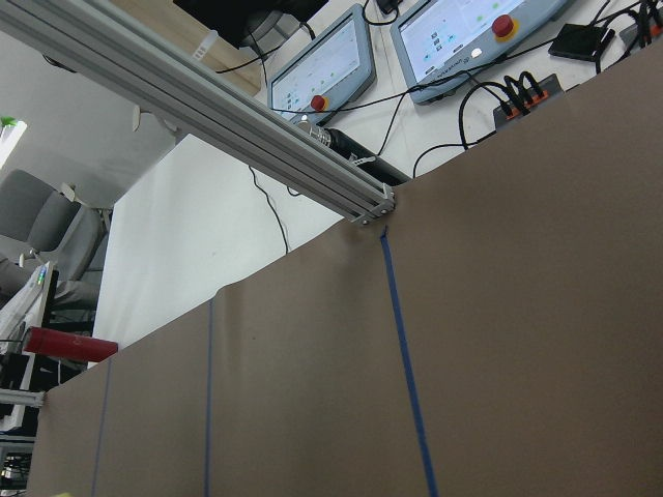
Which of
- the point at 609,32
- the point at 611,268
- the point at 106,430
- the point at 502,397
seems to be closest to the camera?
the point at 611,268

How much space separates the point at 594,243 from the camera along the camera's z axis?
453mm

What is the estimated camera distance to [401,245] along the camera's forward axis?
0.612 meters

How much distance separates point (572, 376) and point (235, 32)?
1.415 m

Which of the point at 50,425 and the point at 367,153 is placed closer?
the point at 367,153

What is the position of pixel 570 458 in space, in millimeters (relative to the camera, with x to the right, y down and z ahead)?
(204, 182, 410)

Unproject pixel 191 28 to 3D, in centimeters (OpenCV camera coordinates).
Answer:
(-33.1, -51.1, 111.9)

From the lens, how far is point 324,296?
68.0cm

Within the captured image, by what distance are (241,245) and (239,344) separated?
0.328 m

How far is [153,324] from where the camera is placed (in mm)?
1232

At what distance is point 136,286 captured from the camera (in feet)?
4.537

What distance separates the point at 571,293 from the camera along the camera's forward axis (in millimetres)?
453

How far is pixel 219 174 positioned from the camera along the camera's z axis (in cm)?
124.4

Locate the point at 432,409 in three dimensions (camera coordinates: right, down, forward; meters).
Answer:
(0.107, 0.174, 0.514)

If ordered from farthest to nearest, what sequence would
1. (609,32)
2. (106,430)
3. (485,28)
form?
(106,430) > (485,28) > (609,32)

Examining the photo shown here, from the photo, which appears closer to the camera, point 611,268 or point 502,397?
point 611,268

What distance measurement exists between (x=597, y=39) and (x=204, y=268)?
895mm

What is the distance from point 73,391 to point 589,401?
47.01 inches

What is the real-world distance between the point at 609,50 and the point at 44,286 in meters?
2.140

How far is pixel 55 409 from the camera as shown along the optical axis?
1.242m

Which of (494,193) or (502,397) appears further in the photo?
(494,193)

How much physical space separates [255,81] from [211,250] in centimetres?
44.3

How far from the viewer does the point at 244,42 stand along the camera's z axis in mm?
1521
